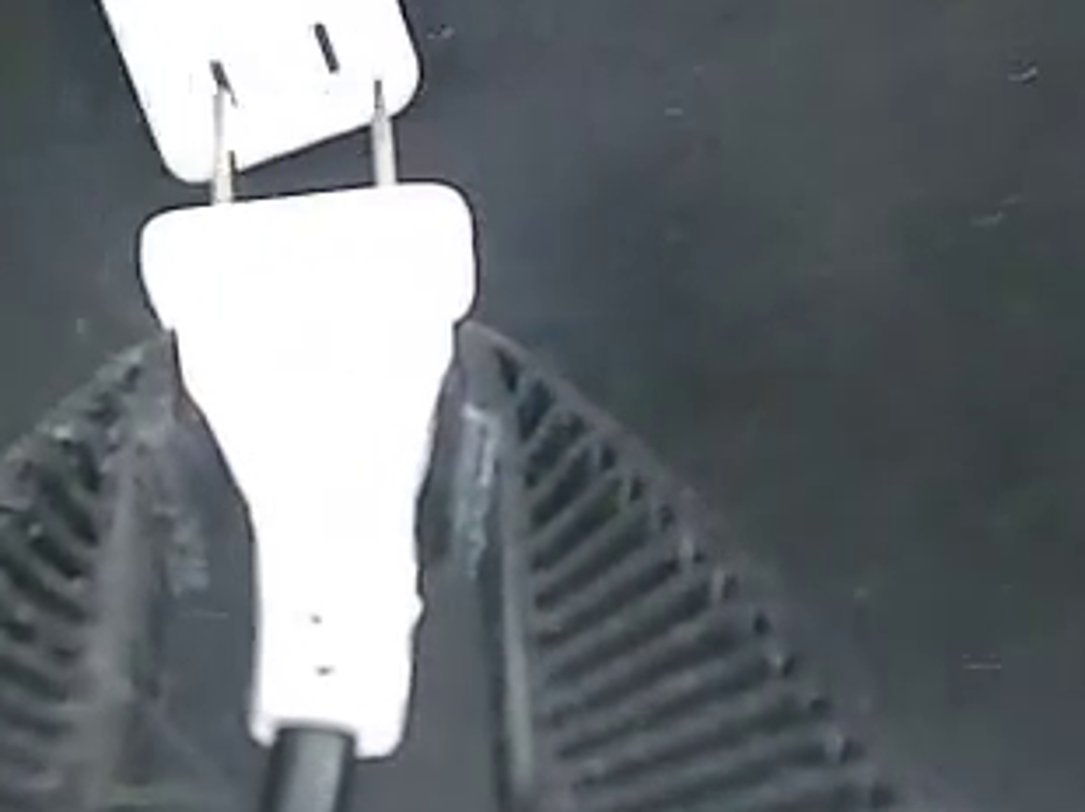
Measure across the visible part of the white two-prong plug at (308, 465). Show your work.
True span ≈ 4.1 cm
Edge pixels: (308, 194), (308, 726)
Span in pixels = 726 − 194 = 532 px
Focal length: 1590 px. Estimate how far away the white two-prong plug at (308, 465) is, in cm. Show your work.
Distance from the camera = focal length × true span ÷ span in pixels = 1590 × 4.1 ÷ 532 = 12.3 cm
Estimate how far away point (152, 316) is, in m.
0.197
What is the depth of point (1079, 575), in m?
0.227
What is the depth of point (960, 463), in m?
0.219
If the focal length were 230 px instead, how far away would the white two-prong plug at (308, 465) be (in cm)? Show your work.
Distance from the camera = focal length × true span ÷ span in pixels = 230 × 4.1 ÷ 532 = 1.8 cm
